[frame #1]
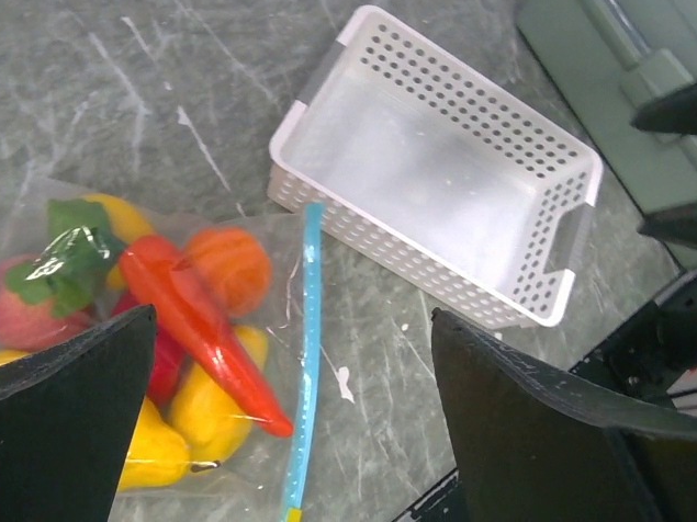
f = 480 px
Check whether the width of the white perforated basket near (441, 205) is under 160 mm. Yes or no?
No
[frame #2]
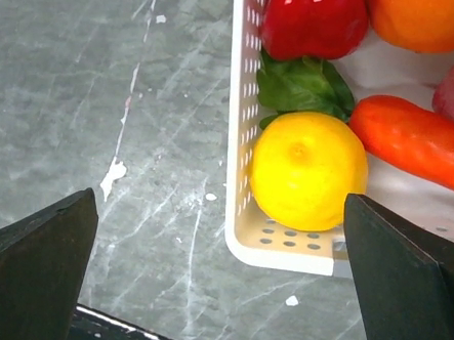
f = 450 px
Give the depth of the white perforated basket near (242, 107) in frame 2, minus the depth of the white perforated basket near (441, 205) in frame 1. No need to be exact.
-247 mm
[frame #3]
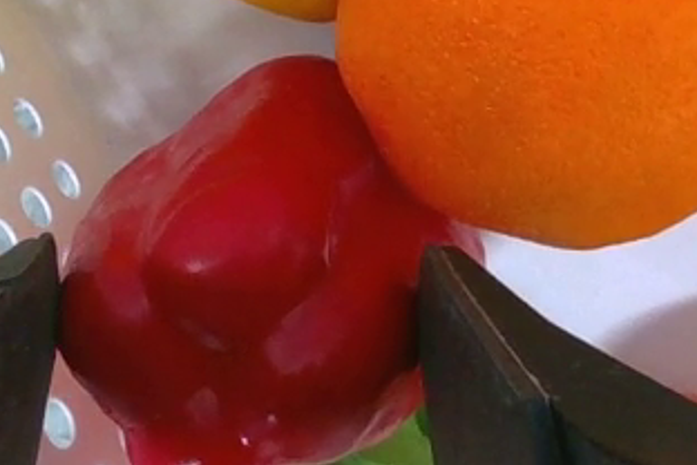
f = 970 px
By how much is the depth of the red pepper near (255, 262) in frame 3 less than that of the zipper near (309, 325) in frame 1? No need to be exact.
251 mm
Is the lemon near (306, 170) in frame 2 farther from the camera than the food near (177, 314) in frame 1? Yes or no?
No
